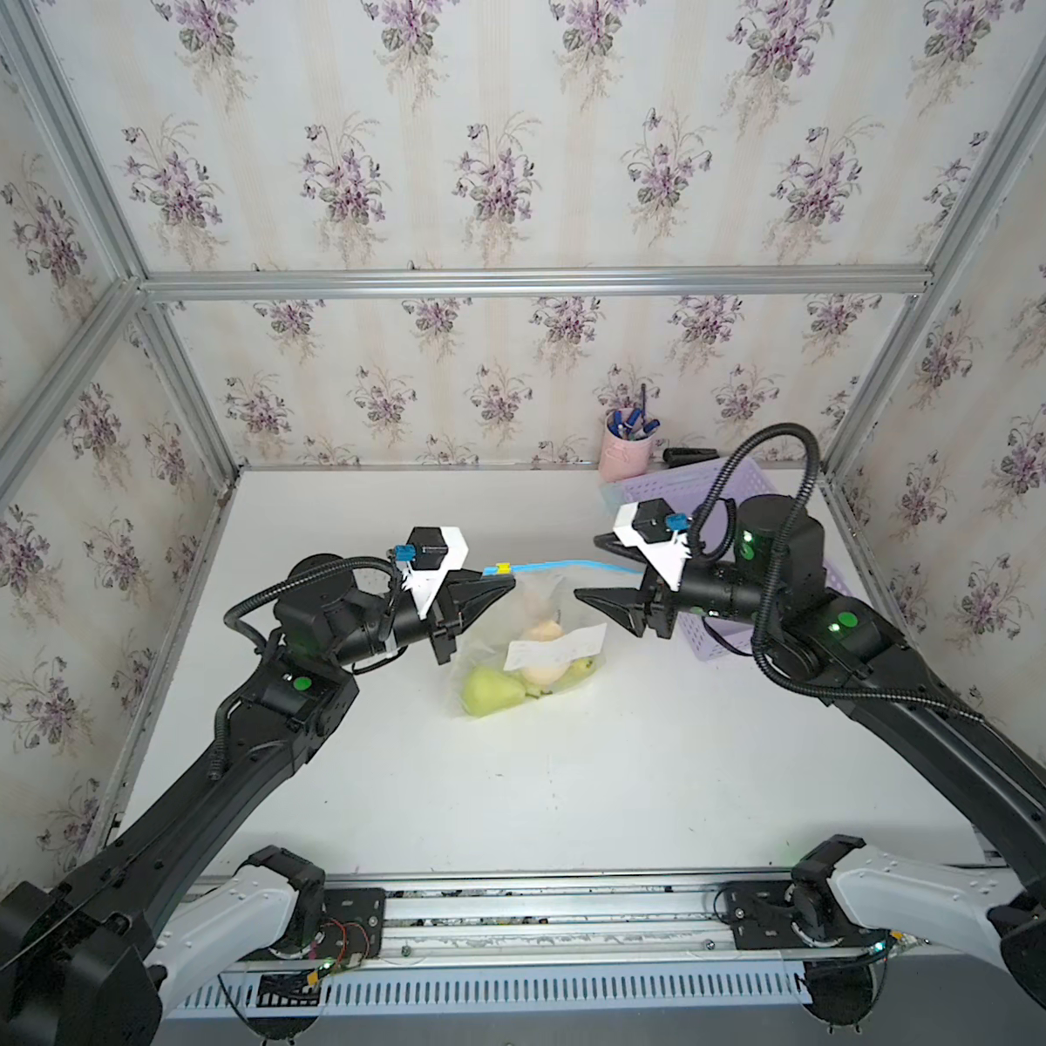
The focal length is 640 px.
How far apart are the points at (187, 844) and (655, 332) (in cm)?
94.7
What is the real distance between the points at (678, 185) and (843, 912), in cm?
90.9
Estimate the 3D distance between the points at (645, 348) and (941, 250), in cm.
44.4
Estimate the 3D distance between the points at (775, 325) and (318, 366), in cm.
77.6
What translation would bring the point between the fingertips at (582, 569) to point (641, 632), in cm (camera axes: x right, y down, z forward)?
5.1, 5.8, -5.3
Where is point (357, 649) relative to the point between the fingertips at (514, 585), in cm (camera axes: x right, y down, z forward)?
-14.9, 5.6, -5.6
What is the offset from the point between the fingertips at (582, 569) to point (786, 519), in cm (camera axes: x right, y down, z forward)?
15.7, -5.2, -13.9
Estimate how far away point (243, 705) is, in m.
0.541
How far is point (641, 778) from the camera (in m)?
0.864
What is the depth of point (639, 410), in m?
1.170
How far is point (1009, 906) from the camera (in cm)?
47.9
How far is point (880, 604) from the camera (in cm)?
107.2
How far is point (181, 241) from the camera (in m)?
0.926
